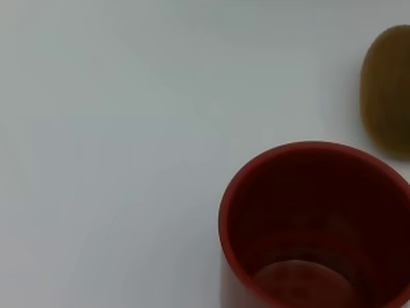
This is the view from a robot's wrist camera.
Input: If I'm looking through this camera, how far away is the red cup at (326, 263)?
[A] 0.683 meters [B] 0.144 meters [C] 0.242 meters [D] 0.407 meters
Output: [D] 0.407 meters
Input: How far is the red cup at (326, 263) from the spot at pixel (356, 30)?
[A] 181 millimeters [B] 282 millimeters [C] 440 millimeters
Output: [A] 181 millimeters
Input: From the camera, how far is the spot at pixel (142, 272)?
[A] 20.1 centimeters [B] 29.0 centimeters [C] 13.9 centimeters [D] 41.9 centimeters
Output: [D] 41.9 centimeters
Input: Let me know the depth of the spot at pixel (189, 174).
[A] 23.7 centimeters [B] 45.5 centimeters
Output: [B] 45.5 centimeters
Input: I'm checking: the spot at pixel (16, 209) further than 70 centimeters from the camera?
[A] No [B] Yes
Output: [A] No
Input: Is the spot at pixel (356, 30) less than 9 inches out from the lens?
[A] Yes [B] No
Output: [B] No
